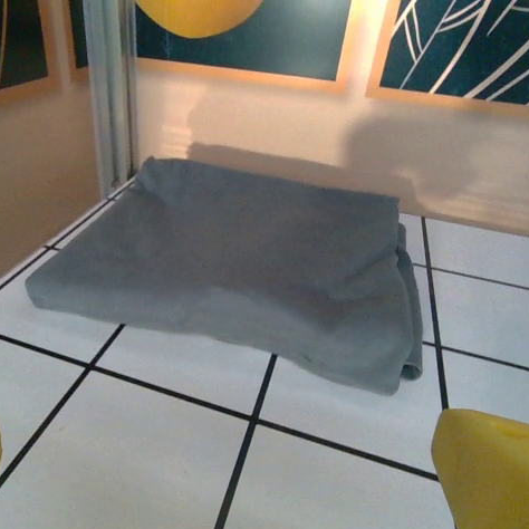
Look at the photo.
1. The fabric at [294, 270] sideways from the fingers: how far (inches)?
Right by 2.2 inches.
2. Tool tip moves 12 inches along its heading. Still short of the fabric afterwards? Return a boolean.
False
